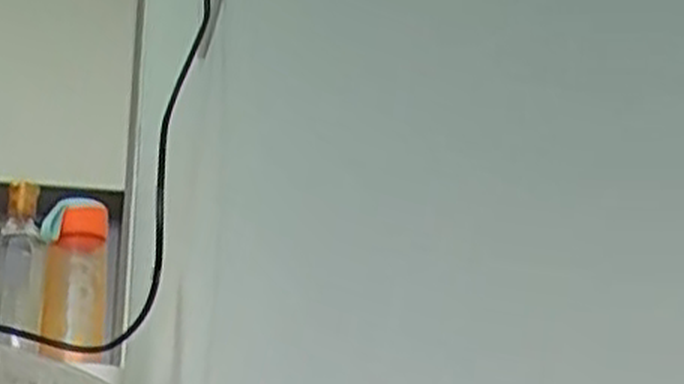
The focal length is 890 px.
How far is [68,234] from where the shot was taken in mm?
1022

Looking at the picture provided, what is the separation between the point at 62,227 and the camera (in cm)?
101.7

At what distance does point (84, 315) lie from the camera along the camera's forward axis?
3.315 ft

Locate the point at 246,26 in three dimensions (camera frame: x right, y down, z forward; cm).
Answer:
(-8.9, -15.4, 81.8)

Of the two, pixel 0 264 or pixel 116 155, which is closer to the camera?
pixel 0 264

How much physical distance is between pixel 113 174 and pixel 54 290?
3.302ft

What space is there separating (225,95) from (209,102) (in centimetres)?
6.4

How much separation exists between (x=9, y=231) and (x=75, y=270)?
90 millimetres

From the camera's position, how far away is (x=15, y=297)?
1034 millimetres

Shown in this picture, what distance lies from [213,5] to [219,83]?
0.082 m

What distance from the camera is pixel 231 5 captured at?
866mm

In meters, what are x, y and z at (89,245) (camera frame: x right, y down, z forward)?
(-0.295, 0.062, 1.024)

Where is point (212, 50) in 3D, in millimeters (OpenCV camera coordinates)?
(-139, -151, 939)

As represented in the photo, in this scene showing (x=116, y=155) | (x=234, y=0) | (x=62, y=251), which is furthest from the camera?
(x=116, y=155)

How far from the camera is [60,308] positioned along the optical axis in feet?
3.349

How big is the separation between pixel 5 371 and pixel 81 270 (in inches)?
15.89

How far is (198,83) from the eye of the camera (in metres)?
0.998

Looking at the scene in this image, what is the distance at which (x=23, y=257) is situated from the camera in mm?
1034

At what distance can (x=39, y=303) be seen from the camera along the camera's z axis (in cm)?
102.9

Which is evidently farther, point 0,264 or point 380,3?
point 0,264

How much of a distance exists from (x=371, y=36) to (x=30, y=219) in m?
0.652

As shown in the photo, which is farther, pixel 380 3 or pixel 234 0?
pixel 234 0

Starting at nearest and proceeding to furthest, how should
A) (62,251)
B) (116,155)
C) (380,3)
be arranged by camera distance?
(380,3) → (62,251) → (116,155)
